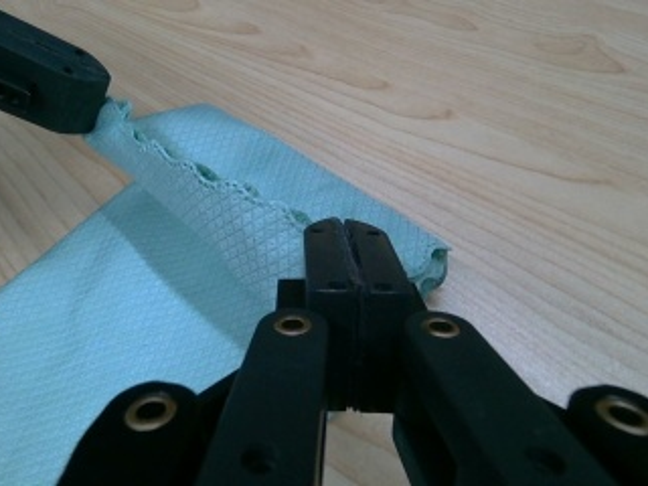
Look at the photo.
Query: Find the depth of pixel (359, 77). Answer in centimetres.
Result: 20.9 cm
Query: Given 3 cm, is pixel (272, 361) nearer the camera than that?
Result: no
Query: Could you estimate how far pixel (86, 94) is from the camera? Answer in centimetres.
Result: 13.4 cm
Query: In this picture, how far from the camera is pixel (57, 171)? Answer in centimetres.
Result: 19.7 cm
Query: how far away is pixel (359, 77) from pixel (55, 171)
Answer in centimetres.
Result: 14.8 cm
Query: Depth to pixel (9, 266), please. Answer in centimetres.
Result: 17.2 cm
Query: Estimate depth: pixel (55, 171). Answer in centimetres.
Result: 19.7 cm
